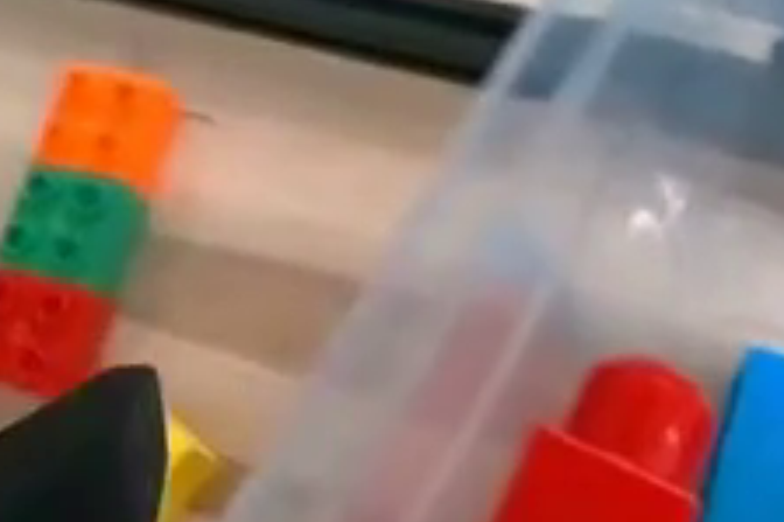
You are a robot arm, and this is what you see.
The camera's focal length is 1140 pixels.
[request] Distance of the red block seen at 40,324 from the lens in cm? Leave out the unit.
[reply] 31.0
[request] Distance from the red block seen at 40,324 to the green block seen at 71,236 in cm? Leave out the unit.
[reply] 2.6
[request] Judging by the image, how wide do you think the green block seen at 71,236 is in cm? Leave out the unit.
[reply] 3.7
